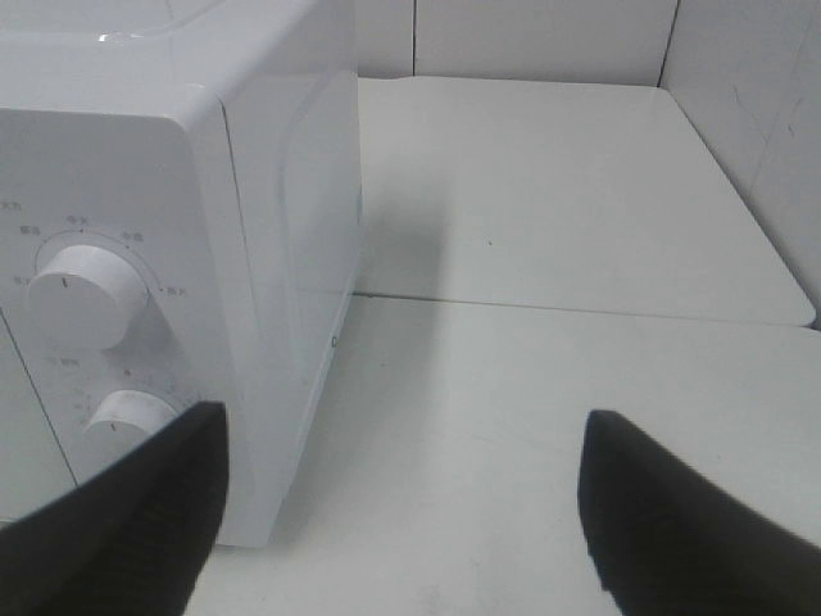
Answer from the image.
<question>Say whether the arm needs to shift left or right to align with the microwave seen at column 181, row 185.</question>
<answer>Left.</answer>
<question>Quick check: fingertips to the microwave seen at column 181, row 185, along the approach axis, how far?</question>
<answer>117mm.</answer>
